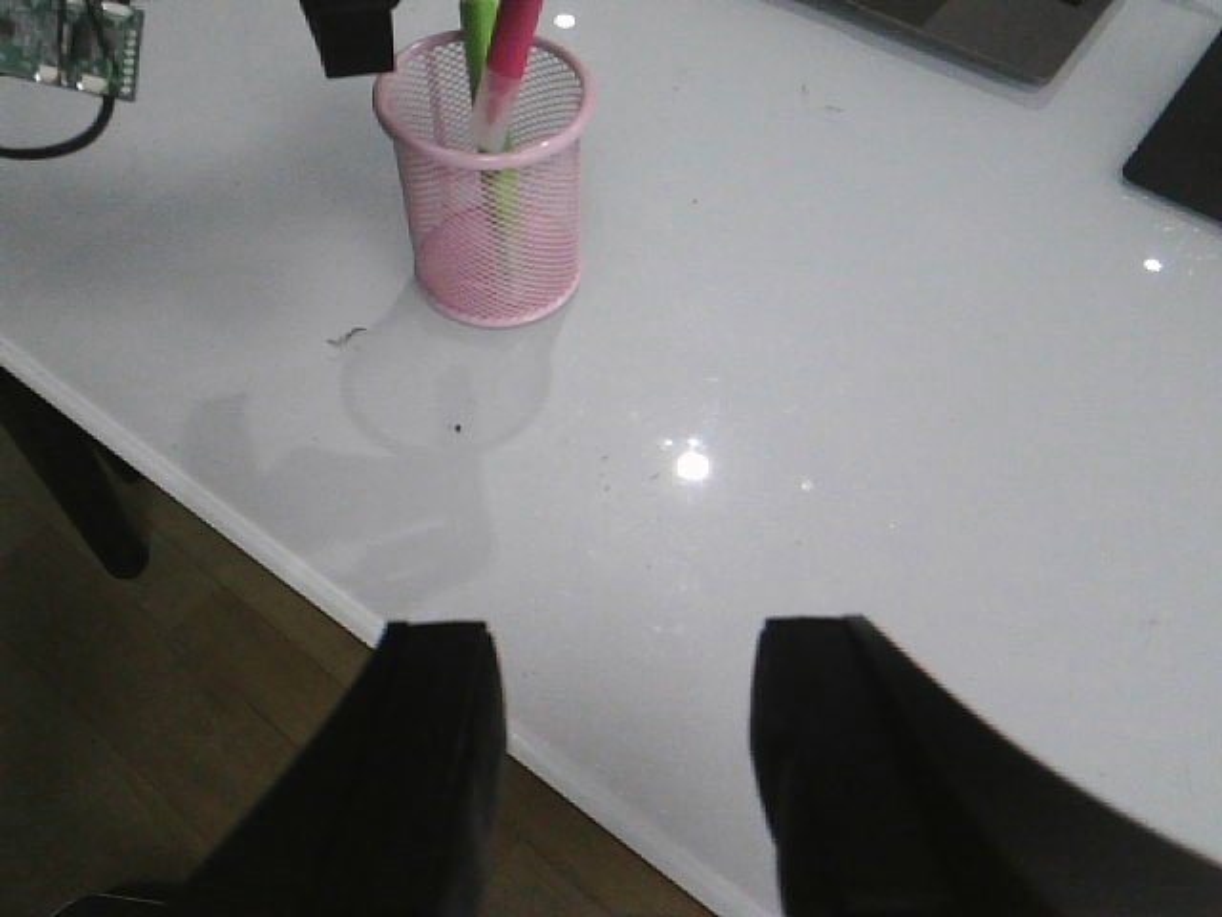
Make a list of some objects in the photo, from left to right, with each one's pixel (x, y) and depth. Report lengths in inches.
1. pink mesh pen holder: [493, 235], 15.6 in
2. pink marker: [499, 115], 15.0 in

